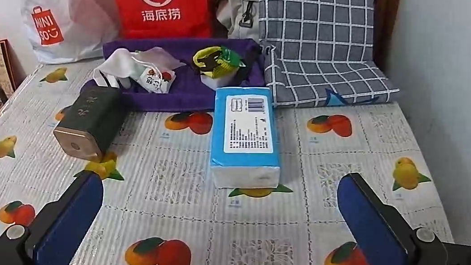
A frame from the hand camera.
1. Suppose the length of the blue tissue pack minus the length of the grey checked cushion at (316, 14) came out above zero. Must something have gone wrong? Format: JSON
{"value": "yes"}
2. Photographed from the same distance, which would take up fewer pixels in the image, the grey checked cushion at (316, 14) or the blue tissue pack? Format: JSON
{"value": "the blue tissue pack"}
